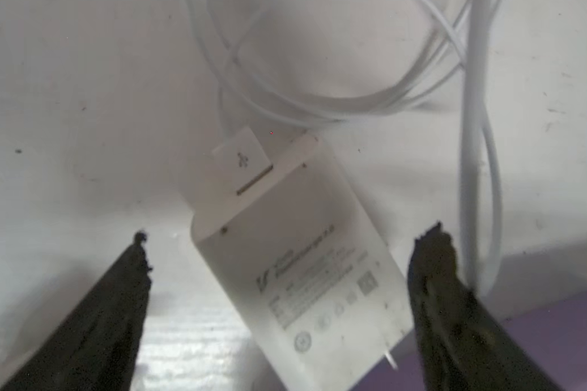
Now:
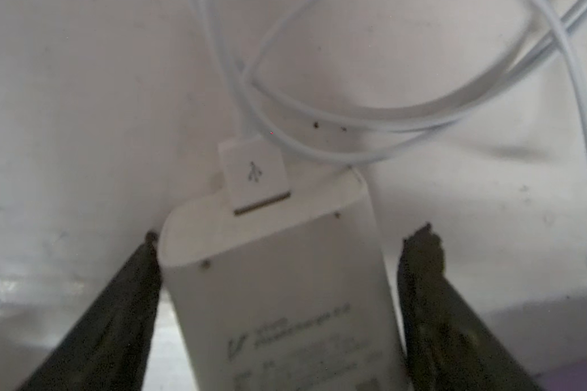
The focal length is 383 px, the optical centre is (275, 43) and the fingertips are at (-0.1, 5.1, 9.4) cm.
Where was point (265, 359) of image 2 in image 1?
[286, 283]
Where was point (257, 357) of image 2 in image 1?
[280, 283]
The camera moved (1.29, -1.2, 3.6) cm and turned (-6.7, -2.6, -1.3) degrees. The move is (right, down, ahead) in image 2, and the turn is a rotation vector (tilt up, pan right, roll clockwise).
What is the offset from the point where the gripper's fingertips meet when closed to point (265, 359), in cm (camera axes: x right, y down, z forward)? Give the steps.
In image 1: (286, 283)
Lens distortion: small
Corrected for the turn = (286, 283) rotated by (6.7, 2.6, 1.3) degrees = (298, 225)
Parallax in y = 225 - 359 = -134 px
Pixels from centre = 225 - 43 = 182 px
Depth = (focal length × move down - pixels from centre × move ahead) / parallax = (383 × (-1.2) - 182 × 3.6) / (-134) = (-459.6 - 655.2) / (-134) = -1114.8 / (-134) = 8.3 cm
Right of the camera ≈ -0.2 cm
Down from the camera ≈ 6.5 cm
From the fingertips = (right, down, depth) - fingertips = (-0.2, 6.5, 8.3) - (-0.1, 5.1, 9.4) = (-0.1, 1.4, -1.1) cm
Between the fingers? yes
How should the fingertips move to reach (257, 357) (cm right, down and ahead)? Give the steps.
In image 1: (280, 283)
Lens distortion: small
Corrected for the turn = (280, 283) rotated by (6.7, 2.6, 1.3) degrees = (292, 225)
Parallax in y = 225 - 357 = -132 px
Pixels from centre = 225 - 43 = 182 px
Depth = (focal length × move down - pixels from centre × move ahead) / parallax = (383 × (-1.2) - 182 × 3.6) / (-132) = (-459.6 - 655.2) / (-132) = -1114.8 / (-132) = 8.4 cm
Right of the camera ≈ -0.4 cm
Down from the camera ≈ 6.4 cm
From the fingertips = (right, down, depth) - fingertips = (-0.4, 6.4, 8.4) - (-0.1, 5.1, 9.4) = (-0.3, 1.3, -1.0) cm
Between the fingers? yes
